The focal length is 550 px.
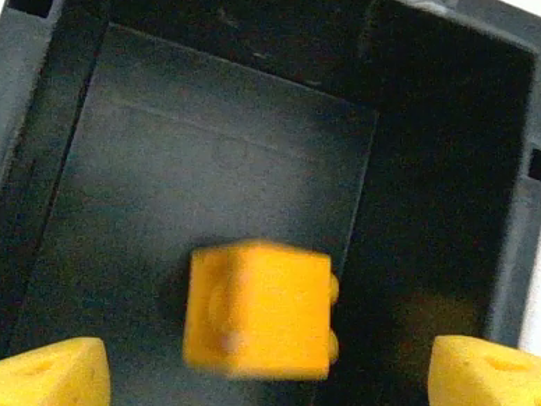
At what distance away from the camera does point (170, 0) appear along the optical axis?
0.146 metres

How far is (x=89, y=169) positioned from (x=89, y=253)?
2.6 cm

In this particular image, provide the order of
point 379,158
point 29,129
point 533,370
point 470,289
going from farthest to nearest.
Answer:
point 379,158
point 470,289
point 29,129
point 533,370

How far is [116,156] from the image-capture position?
172 mm

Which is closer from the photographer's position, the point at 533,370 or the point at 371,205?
the point at 533,370

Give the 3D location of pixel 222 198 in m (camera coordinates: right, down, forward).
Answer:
(-0.016, -0.002, 0.181)

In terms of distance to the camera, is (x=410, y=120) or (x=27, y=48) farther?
(x=410, y=120)

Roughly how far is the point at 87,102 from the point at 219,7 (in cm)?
5.5

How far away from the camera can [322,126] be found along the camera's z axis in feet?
0.625

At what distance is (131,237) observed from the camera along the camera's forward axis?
173mm

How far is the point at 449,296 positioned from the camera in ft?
0.447

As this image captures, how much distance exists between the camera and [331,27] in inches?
5.48

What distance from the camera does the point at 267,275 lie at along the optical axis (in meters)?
0.138

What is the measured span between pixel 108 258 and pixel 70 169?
0.098 feet

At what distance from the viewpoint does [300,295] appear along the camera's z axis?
143mm

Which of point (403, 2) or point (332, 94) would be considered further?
point (332, 94)

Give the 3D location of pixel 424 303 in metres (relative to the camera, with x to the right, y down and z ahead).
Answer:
(0.040, 0.026, 0.145)

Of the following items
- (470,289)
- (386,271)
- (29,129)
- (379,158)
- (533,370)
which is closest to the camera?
(533,370)

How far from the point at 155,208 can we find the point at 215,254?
34 millimetres

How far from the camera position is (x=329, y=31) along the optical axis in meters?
0.141

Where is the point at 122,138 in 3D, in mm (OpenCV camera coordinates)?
(-47, -20, 172)

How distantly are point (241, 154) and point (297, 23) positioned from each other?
0.055 meters
